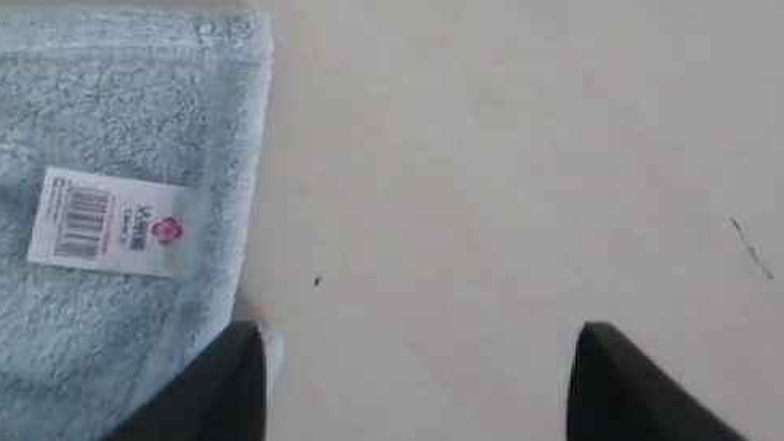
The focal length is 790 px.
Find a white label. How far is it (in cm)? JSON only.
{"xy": [98, 222], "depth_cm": 26.5}
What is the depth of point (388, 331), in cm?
26.2
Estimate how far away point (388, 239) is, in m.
0.27
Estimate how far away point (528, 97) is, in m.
0.28
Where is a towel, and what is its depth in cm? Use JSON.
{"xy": [37, 355], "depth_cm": 25.6}
